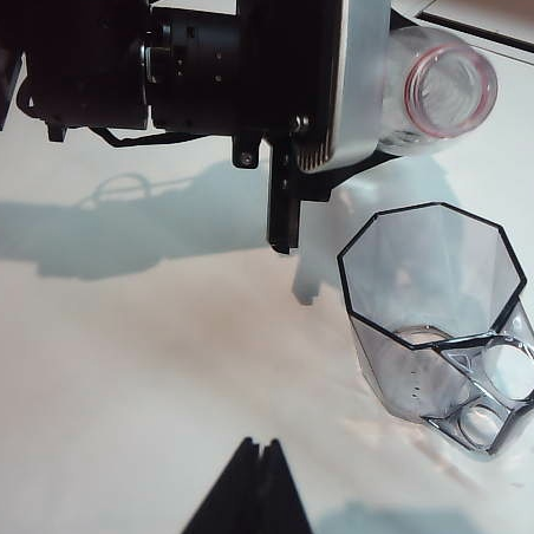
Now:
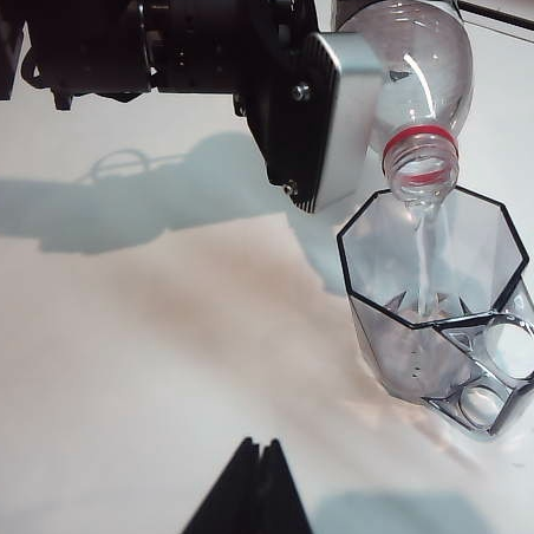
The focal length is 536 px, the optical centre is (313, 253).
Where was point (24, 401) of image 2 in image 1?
[23, 423]
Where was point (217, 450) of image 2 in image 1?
[218, 472]
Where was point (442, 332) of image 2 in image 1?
[441, 353]
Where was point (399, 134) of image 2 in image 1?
moved
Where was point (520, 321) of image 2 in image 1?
[518, 343]
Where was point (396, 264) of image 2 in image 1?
[395, 284]
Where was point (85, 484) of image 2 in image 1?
[85, 507]
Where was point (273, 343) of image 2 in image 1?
[273, 363]
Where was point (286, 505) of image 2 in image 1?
on the gripper
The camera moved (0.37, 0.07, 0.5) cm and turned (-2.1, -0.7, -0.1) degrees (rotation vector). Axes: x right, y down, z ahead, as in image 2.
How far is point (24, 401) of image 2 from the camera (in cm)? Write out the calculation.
Same point in image 1: (23, 423)
Lens distortion: small
Corrected for the turn = (23, 423) rotated by (2.1, 0.7, 0.1) degrees = (34, 400)
Disparity in x = 34 - 24 = 10 px
Pixels from centre = 34 - 313 = -279 px
Depth = (focal length × move right - pixels from centre × move ahead) / disparity = (536 × 0.37 - (-279) × 0.5) / 10 = (198.32 - (-139.5)) / 10 = 337.82 / 10 = 33.8 cm
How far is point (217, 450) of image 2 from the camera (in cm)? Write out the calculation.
Same point in image 1: (218, 472)
Lens distortion: small
Corrected for the turn = (218, 472) rotated by (2.1, 0.7, 0.1) degrees = (226, 449)
Disparity in x = 226 - 217 = 9 px, too small to triangulate
Estimated depth ≈ 29.7 cm
